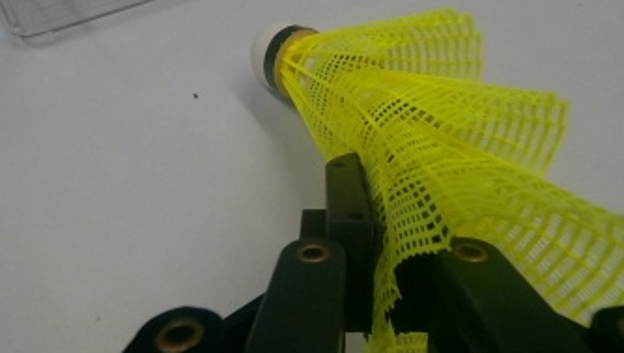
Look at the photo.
Can you see whether the spot at pixel (148, 25) or the spot at pixel (167, 176) is farther from the camera?
The spot at pixel (148, 25).

Can you see whether the spot at pixel (540, 75) or the spot at pixel (53, 352) is farther from the camera?
The spot at pixel (540, 75).

Can you see whether the spot at pixel (92, 15) or the spot at pixel (228, 299) is farther from the camera?
The spot at pixel (92, 15).

How far away from the viewer does the spot at pixel (163, 329) sit? (Unit: cm)
About 6 cm.

